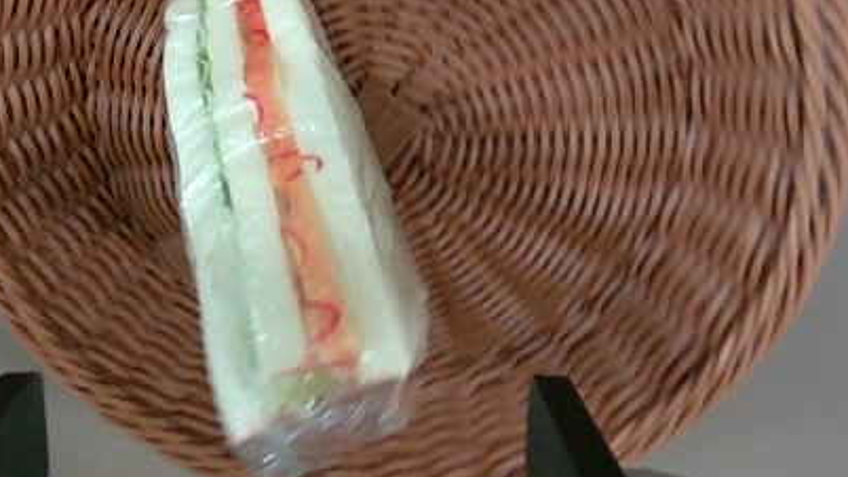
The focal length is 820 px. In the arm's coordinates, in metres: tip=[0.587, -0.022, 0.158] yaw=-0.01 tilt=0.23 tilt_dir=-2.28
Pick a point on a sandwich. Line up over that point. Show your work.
Sandwich: pixel (287, 220)
Where the gripper would land: (330, 273)
Gap right in the image ≈ -0.013 m
Gap up in the image ≈ 0.009 m
Image right, in the arm's axes = (cos(yaw), sin(yaw)) = (cos(-0.01), sin(-0.01)) = (1.000, -0.010)
Image up, in the arm's axes = (-sin(yaw), cos(yaw)) = (0.010, 1.000)
Move = gap right × image right + gap up × image up = -0.013 × (1.000, -0.010) + 0.009 × (0.010, 1.000) = (-0.013, 0.009) m
New position = tip + move = (0.587, -0.022) + (-0.013, 0.009) = (0.574, -0.013) m
Length of the move = √((-0.013)² + 0.009²) = 0.016 m
Already lined up (within 0.02 m)? 0.016 < 0.02, so yes
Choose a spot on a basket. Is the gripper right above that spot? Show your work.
Basket: pixel (581, 30)
Where the gripper would land: (330, 273)
Gap right in the image ≈ 0.070 m
Gap up in the image ≈ 0.041 m
Image right, in the arm's axes = (cos(yaw), sin(yaw)) = (cos(-0.01), sin(-0.01)) = (1.000, -0.010)
Image up, in the arm's axes = (-sin(yaw), cos(yaw)) = (0.010, 1.000)
Move = gap right × image right + gap up × image up = 0.070 × (1.000, -0.010) + 0.041 × (0.010, 1.000) = (0.070, 0.040) m
New position = tip + move = (0.587, -0.022) + (0.070, 0.040) = (0.657, 0.018) m
Length of the move = √(0.070² + 0.040²) = 0.081 m
Lined up (within 0.02 m)? 0.081 ≥ 0.02, so no
